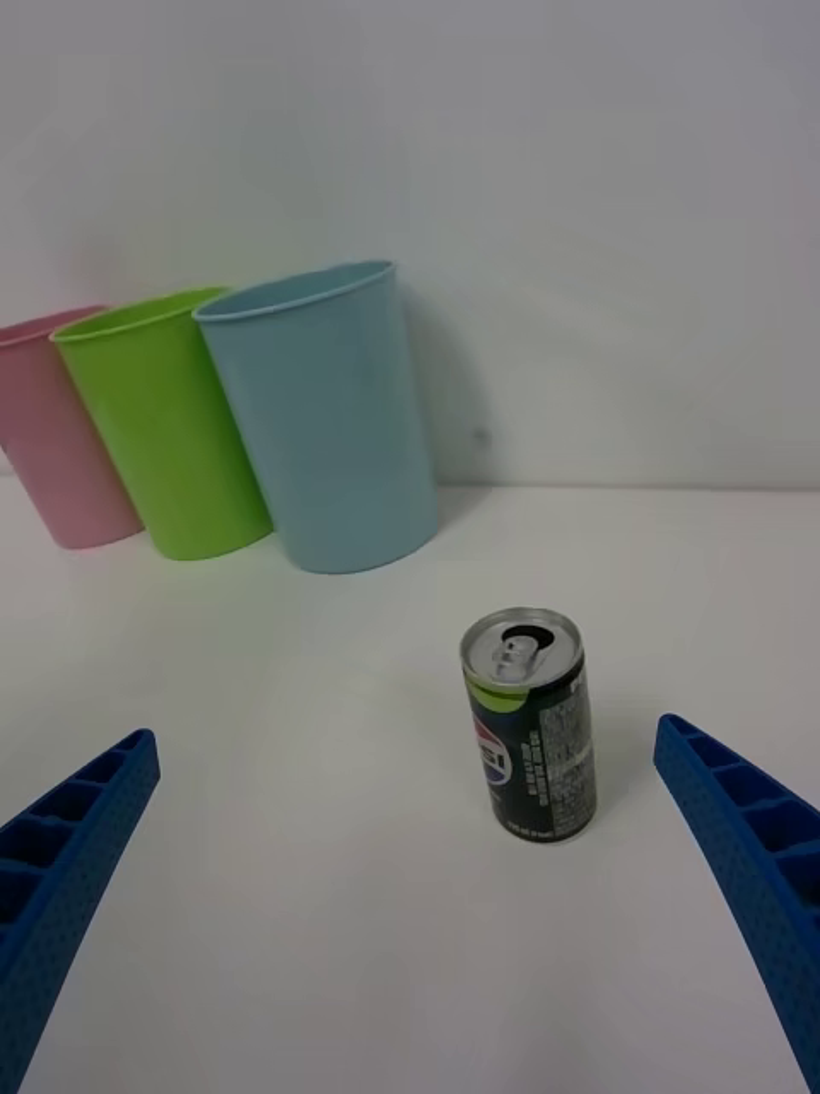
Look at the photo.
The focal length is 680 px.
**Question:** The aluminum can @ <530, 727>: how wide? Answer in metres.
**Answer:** 0.049 m

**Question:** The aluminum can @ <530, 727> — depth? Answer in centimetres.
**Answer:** 27.5 cm

